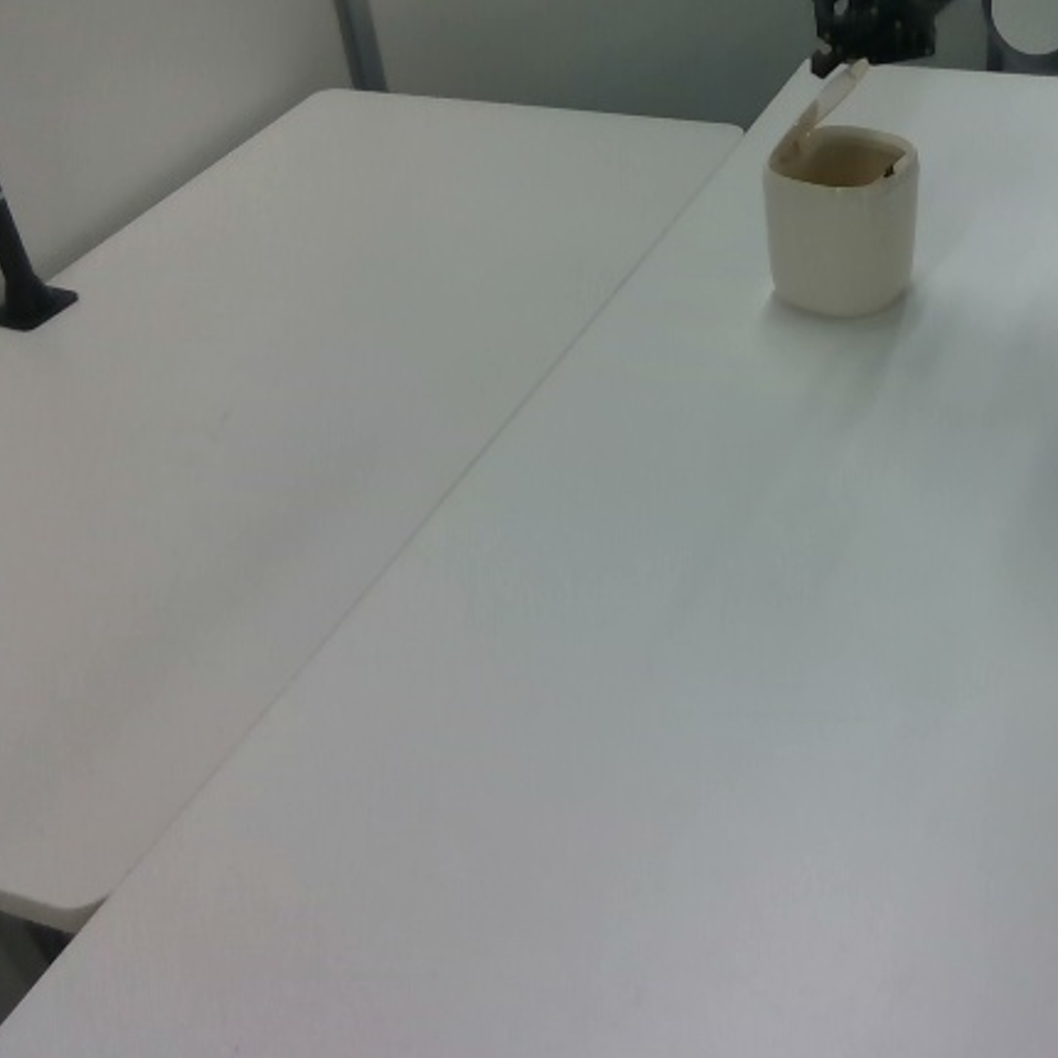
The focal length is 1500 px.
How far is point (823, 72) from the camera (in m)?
1.323
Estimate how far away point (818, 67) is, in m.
1.318
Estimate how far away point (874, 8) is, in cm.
123.5
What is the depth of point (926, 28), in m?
1.272
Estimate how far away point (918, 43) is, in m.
1.282
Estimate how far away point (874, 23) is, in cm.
126.2
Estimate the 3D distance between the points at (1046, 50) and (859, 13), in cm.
24.4
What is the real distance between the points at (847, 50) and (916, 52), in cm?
5.9
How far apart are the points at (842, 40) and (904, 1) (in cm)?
9.1
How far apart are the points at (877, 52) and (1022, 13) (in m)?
0.268
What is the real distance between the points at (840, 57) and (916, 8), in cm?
11.2
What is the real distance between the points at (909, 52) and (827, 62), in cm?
7.1
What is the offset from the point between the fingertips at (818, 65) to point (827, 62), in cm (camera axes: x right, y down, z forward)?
0.7, 0.4, -2.1
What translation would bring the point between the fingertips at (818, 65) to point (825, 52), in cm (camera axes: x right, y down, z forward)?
0.5, -0.4, -2.6
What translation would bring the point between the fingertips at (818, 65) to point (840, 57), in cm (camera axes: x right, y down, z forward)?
1.7, 0.1, -2.8
